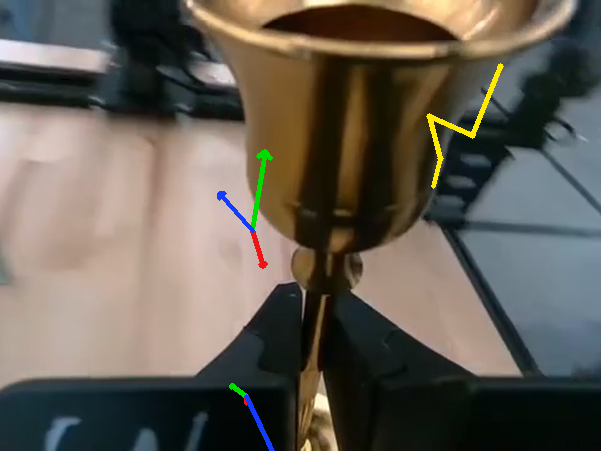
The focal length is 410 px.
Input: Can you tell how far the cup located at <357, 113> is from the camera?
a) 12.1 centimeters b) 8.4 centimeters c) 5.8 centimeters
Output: c) 5.8 centimeters
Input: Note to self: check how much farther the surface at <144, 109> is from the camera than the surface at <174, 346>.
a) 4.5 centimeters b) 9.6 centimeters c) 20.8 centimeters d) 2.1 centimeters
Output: c) 20.8 centimeters
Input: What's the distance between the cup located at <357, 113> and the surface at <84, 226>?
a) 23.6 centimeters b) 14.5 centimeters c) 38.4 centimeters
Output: c) 38.4 centimeters
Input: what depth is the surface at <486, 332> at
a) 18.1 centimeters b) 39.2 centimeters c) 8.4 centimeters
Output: b) 39.2 centimeters
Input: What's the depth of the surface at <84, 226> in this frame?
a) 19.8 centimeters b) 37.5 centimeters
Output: b) 37.5 centimeters
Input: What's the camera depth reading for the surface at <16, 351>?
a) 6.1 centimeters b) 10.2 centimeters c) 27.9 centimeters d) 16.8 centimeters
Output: c) 27.9 centimeters
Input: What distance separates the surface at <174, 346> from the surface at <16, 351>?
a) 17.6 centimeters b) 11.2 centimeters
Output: b) 11.2 centimeters
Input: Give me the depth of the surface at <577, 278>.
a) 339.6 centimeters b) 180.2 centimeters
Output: b) 180.2 centimeters
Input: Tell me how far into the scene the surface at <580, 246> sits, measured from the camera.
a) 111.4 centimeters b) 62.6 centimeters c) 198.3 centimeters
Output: c) 198.3 centimeters
